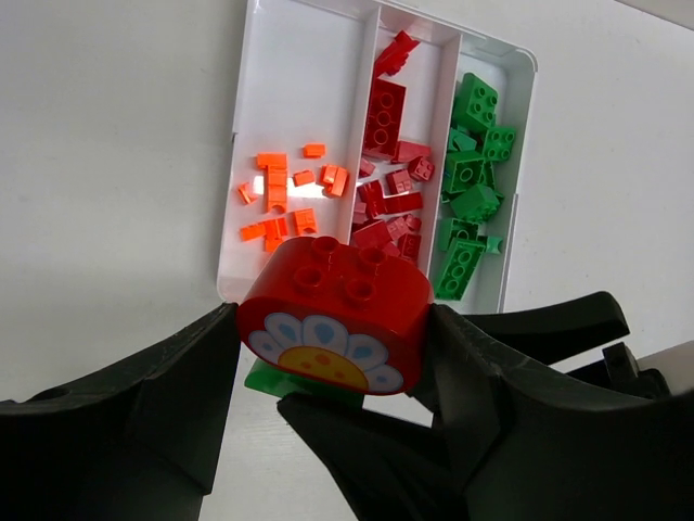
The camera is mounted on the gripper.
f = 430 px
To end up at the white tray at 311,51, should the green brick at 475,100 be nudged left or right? Left
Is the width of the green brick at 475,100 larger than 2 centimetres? Yep
